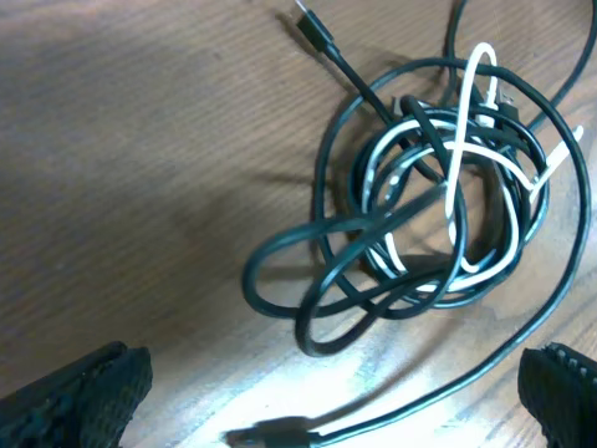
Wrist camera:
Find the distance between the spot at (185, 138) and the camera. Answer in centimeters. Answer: About 18.7cm.
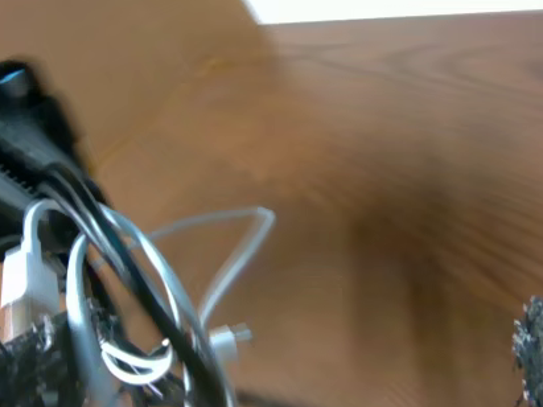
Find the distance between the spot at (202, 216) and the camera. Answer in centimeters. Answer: About 56.1cm.
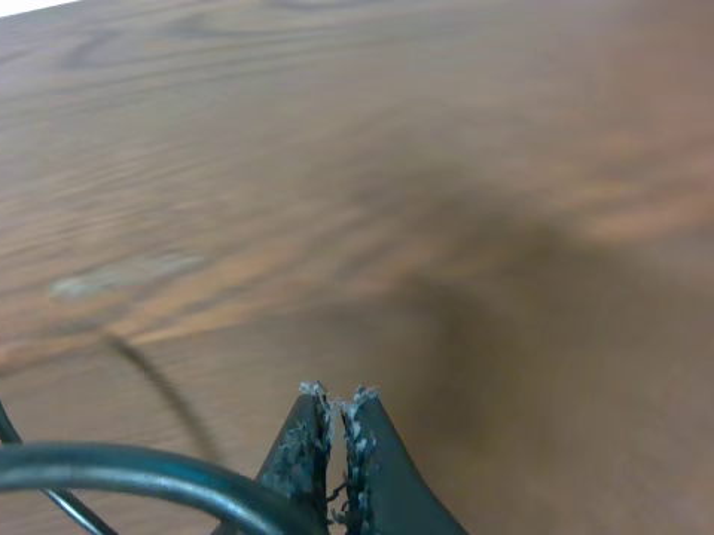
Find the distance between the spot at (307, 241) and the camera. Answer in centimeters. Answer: About 26.3cm.
